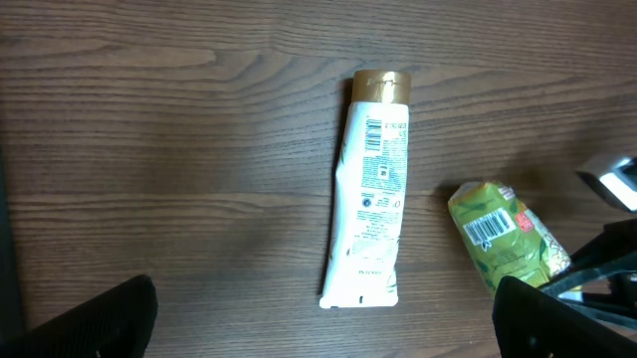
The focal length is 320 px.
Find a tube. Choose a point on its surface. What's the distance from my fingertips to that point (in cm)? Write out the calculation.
Where the fingertips would meet: pixel (316, 294), depth: about 9.5 cm
Tube: pixel (359, 286), depth: about 28.6 cm
Forward = object depth - fingertip depth = 28.6 - 9.5 = 19.1 cm
Right of the fingertips: about 3.6 cm
Down from the fingertips: about 6.1 cm
Straight-line distance = sqrt(forward^2 + right^2 + down^2) = sqrt(19.1^2 + 3.6^2 + 6.1^2) = 20.4 cm
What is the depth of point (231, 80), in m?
0.275
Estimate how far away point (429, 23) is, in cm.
29.9
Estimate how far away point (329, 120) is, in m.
0.291
